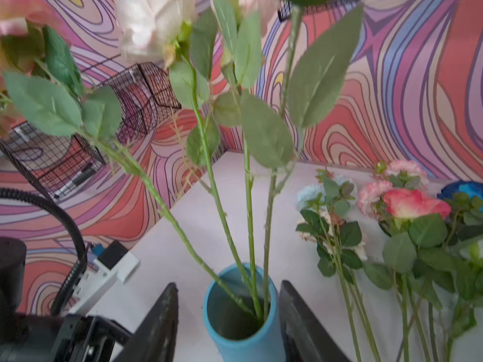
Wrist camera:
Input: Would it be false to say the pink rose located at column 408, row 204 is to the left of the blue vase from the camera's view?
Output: Yes.
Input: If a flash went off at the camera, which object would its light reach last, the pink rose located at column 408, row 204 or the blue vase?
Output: The pink rose.
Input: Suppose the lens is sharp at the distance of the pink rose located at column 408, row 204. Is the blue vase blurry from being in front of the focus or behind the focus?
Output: In front of the focus.
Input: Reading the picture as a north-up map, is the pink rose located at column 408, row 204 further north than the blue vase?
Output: Yes.
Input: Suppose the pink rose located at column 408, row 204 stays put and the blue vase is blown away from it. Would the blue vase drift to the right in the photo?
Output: No.
